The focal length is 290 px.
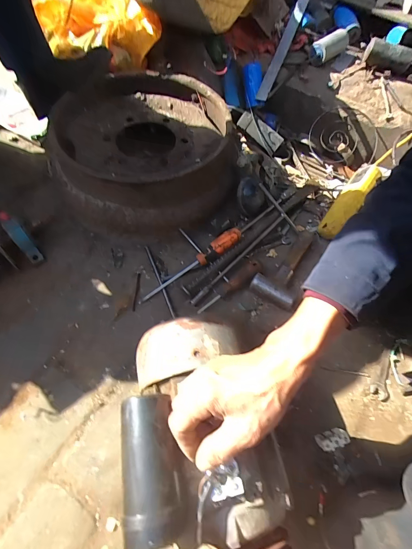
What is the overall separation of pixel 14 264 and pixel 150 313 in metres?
0.296

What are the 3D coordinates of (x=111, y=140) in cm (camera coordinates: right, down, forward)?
(-22.4, -31.6, 68.0)

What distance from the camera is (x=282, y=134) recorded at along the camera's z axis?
823 mm

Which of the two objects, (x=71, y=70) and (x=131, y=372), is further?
(x=71, y=70)

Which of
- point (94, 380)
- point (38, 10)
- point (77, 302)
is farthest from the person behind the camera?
point (38, 10)

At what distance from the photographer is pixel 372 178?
25.35 inches

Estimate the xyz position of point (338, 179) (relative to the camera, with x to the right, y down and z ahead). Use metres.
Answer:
(0.345, -0.248, 0.750)

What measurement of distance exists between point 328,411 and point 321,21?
97.0 cm

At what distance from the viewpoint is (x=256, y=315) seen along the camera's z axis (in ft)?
1.907

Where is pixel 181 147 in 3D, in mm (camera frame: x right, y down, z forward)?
(-56, -295, 671)

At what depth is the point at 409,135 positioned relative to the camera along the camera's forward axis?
0.678 m

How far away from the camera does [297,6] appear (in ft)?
2.641

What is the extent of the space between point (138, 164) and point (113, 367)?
0.426 meters

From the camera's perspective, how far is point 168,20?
0.713 metres

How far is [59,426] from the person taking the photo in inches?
18.56

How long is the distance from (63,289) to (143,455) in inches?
16.64

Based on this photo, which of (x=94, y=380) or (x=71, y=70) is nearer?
(x=94, y=380)

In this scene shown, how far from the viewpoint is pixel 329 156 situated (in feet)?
2.503

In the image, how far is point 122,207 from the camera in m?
0.582

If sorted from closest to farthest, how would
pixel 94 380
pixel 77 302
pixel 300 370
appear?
pixel 300 370
pixel 94 380
pixel 77 302

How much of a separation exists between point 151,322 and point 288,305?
270 mm

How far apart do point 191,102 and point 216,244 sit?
412mm
